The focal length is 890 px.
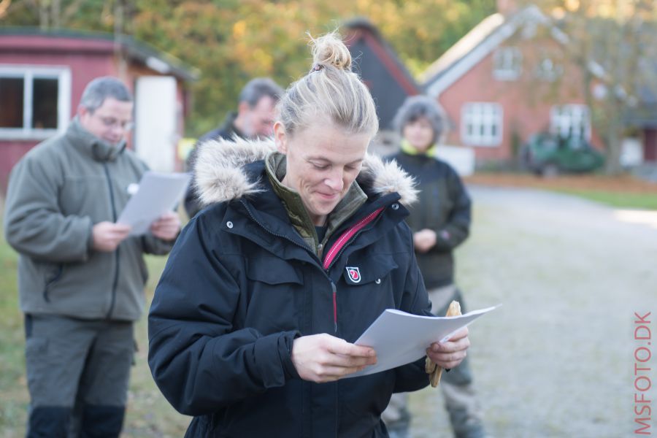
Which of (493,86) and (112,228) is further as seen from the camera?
(493,86)

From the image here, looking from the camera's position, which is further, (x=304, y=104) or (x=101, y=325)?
(x=101, y=325)

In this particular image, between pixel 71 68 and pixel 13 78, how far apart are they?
1361 millimetres

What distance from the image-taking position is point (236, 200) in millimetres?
2650

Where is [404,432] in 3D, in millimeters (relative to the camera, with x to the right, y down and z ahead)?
(513, 1451, 6043)

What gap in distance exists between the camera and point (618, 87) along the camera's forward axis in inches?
1533

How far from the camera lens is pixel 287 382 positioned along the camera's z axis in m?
2.62

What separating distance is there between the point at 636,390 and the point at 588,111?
35805 millimetres

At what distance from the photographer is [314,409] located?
8.63 feet

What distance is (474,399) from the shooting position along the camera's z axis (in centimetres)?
607

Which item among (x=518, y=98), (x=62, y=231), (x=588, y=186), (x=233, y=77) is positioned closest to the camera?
(x=62, y=231)

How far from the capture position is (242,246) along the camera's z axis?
2.63 m

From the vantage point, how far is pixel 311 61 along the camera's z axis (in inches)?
115

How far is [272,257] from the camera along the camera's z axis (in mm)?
2627

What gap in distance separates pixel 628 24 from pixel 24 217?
37.1 metres

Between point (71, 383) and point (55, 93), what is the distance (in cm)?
1633

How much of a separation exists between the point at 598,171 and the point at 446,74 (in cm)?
920

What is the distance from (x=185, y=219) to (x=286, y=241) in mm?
13617

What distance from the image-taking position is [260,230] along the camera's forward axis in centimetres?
264

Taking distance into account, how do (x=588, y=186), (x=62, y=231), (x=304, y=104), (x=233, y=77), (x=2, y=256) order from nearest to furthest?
(x=304, y=104)
(x=62, y=231)
(x=2, y=256)
(x=233, y=77)
(x=588, y=186)

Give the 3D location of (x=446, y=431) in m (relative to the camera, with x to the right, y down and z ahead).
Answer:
(0.85, 1.53, 6.43)

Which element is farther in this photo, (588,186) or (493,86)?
(493,86)

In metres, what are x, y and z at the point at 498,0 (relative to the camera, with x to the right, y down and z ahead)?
(10.15, -13.07, 53.19)
